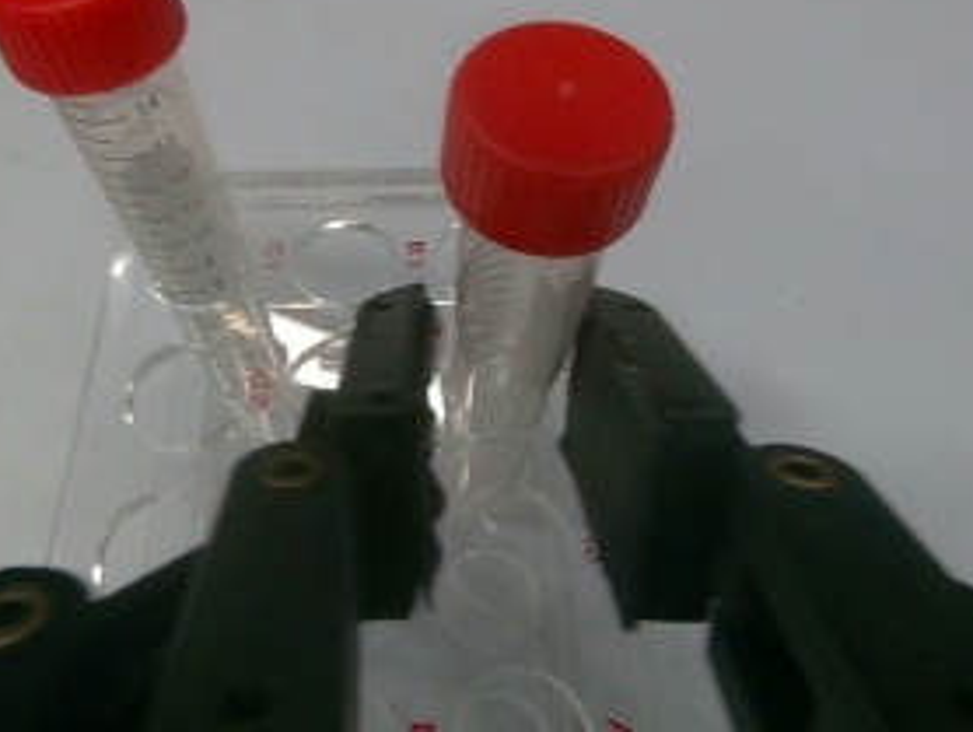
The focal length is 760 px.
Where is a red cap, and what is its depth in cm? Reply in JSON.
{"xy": [558, 134], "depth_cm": 5.5}
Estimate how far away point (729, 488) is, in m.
0.072
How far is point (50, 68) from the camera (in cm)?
8.0
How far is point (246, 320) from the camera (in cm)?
13.1
